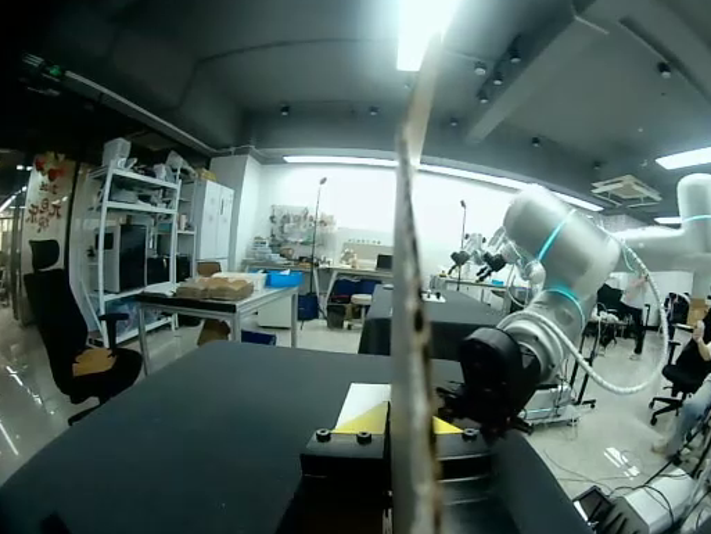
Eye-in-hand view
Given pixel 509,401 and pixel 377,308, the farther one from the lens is pixel 377,308.
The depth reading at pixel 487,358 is 0.26 meters.
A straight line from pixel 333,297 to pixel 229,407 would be 3.69 meters long.
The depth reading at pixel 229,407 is 0.41 meters.
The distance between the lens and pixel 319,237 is 4.70 meters.
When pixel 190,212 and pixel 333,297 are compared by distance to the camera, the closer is pixel 190,212.
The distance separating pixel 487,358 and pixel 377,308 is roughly 1.09 meters.
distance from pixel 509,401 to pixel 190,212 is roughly 3.86 meters
